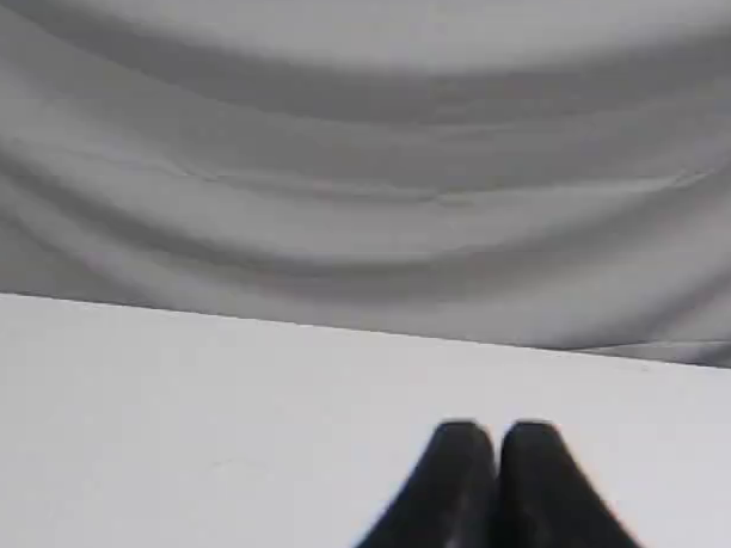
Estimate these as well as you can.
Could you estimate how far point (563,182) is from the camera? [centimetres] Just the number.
126

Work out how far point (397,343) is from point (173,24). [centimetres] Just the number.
65

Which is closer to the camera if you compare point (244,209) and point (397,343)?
point (397,343)

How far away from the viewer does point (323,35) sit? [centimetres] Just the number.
121

